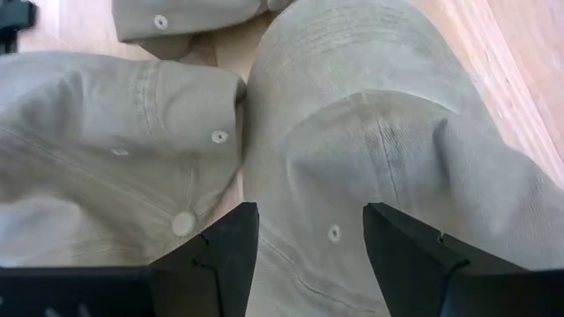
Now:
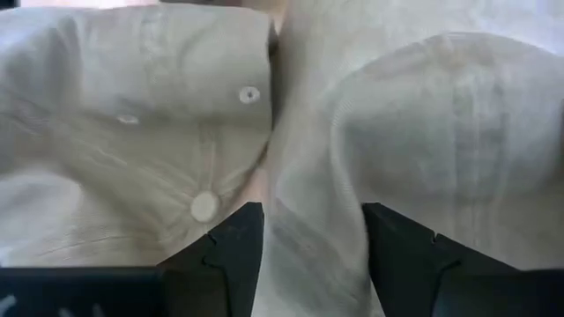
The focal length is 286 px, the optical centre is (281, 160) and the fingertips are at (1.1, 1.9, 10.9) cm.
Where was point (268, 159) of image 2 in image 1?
[237, 185]
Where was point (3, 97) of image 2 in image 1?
[16, 134]
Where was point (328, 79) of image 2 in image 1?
[285, 124]
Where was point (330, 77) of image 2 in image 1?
[286, 122]
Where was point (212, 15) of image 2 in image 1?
[193, 74]
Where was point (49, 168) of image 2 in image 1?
[52, 193]
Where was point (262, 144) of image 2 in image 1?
[231, 173]
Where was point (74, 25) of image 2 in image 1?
[80, 79]
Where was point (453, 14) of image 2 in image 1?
[369, 76]
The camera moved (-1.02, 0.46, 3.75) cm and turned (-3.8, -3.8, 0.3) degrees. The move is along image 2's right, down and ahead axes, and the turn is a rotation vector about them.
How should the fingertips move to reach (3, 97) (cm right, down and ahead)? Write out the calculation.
In image 1: (16, 134)
Lens distortion: small
Without the rotation = (16, 134) rotated by (3.8, 3.8, -0.3) degrees = (47, 118)
Shift in x = 47 - 3 = 44 px
Pixels from centre = 47 - 281 = -234 px
Depth = (focal length · move right - pixels from centre · move ahead) / shift = (286 · (-1.02) - (-234) · 3.75) / 44 = (-291.72 - (-877.5)) / 44 = 585.78 / 44 = 13.3 cm
Right of the camera ≈ -13.1 cm
Down from the camera ≈ -3.0 cm
From the fingertips = (right, down, depth) - fingertips = (-13.1, -3.0, 13.3) - (1.1, 1.9, 10.9) = (-14.2, -4.9, 2.4) cm
If I closed now, would that point be between the fingertips? no
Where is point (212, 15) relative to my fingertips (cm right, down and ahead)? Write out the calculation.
In image 1: (193, 74)
Lens distortion: small
Without the rotation = (193, 74) rotated by (3.8, 3.8, -0.3) degrees = (211, 55)
Shift in y = 55 - 15 = 40 px
Pixels from centre = 55 - 160 = -105 px
Depth = (focal length · move down - pixels from centre · move ahead) / shift = (286 · 0.46 - (-105) · 3.75) / 40 = (131.56 - (-393.75)) / 40 = 525.31 / 40 = 13.1 cm
Right of the camera = (x - centre x) · depth / focal length = (212 - 281) · 13.1 / 286 = -3.2 cm
Down from the camera = (y - centre y) · depth / focal length = (15 - 160) · 13.1 / 286 = -6.6 cm
From the fingertips = (right, down, depth) - fingertips = (-3.2, -6.6, 13.1) - (1.1, 1.9, 10.9) = (-4.3, -8.5, 2.2) cm
If I closed now, would that point be between the fingertips? no
